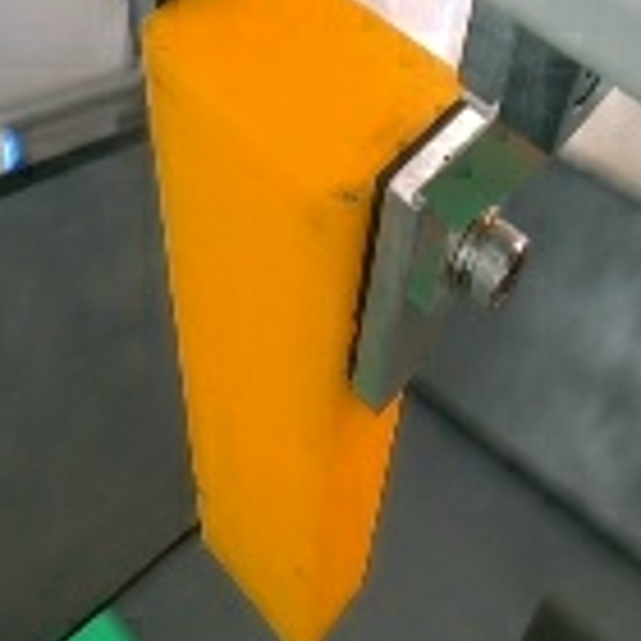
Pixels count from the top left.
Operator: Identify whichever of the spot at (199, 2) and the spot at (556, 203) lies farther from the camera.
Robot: the spot at (556, 203)
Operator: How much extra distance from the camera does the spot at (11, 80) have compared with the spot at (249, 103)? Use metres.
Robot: 0.86 m
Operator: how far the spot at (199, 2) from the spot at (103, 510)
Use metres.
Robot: 0.37 m
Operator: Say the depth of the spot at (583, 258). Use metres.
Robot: 0.65 m
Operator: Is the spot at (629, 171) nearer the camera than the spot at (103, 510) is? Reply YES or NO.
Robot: NO
